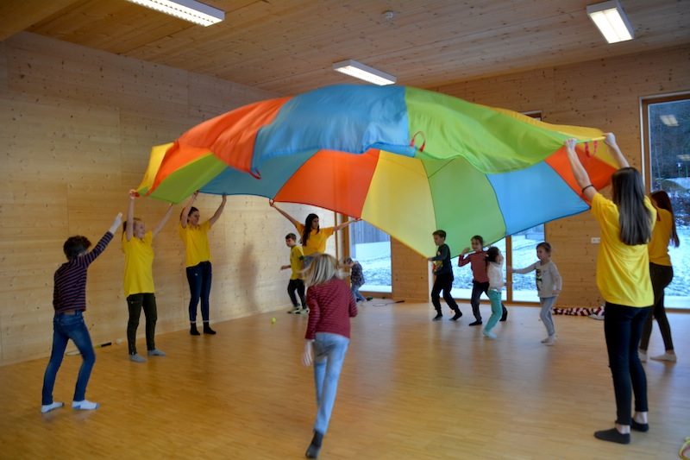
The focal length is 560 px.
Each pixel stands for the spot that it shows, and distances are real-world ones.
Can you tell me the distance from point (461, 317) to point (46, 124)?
5.71 m

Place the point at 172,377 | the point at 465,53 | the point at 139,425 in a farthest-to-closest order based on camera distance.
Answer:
the point at 465,53
the point at 172,377
the point at 139,425

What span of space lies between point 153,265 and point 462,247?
13.8 ft

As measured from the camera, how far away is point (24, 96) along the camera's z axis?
5.96 m

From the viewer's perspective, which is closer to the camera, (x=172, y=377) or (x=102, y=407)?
(x=102, y=407)

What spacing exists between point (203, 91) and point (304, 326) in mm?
3599

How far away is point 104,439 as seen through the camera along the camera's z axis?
364 cm

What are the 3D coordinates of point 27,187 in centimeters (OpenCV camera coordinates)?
(-340, -45, 597)

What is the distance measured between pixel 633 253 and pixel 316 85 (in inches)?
254

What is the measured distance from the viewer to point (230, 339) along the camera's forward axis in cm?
673

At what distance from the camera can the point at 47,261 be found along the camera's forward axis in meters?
6.07

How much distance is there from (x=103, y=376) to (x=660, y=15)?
691 cm

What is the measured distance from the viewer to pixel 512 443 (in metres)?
3.34

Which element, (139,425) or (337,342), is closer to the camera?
(337,342)

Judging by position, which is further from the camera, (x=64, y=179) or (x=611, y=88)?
(x=611, y=88)

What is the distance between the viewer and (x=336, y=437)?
3543mm

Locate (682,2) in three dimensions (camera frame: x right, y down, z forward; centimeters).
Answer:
(352, -237, 581)

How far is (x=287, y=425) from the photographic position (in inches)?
149

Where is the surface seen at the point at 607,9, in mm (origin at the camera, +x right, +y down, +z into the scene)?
(2713, -2272, 5758)

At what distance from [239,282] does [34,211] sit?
315cm

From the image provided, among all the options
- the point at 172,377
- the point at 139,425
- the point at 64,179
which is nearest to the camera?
the point at 139,425

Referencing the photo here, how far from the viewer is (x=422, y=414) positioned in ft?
12.8

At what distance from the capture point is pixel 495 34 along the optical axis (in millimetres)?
6688
